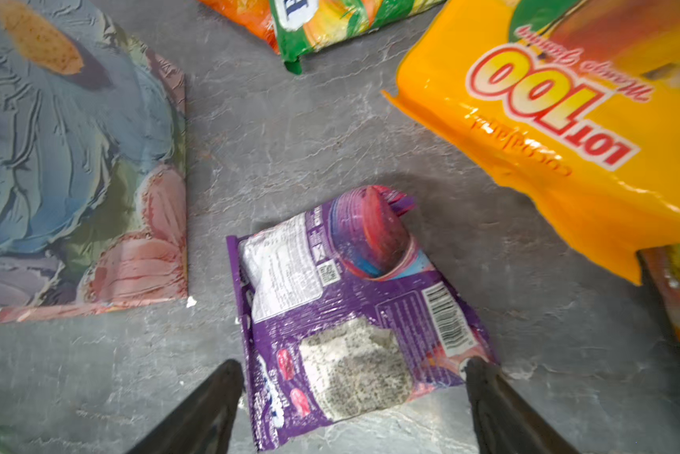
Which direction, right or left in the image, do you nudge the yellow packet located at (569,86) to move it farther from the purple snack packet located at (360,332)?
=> Right
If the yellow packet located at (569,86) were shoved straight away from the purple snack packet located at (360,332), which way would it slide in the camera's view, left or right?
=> Right
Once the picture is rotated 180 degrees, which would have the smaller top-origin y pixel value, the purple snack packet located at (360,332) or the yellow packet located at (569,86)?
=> The purple snack packet
